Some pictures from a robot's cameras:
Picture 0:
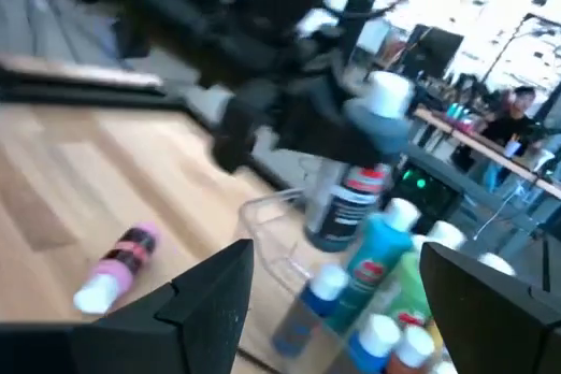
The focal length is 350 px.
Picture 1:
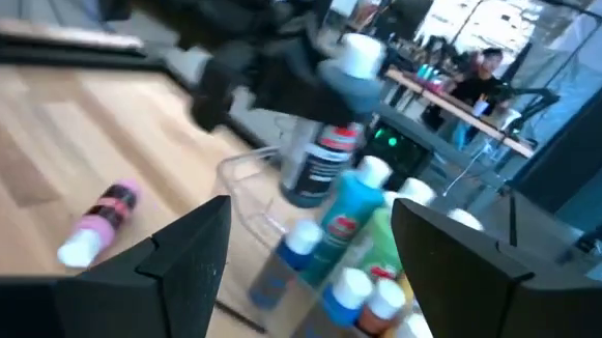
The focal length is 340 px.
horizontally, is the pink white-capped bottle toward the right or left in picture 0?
left

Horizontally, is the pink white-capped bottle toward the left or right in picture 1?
left

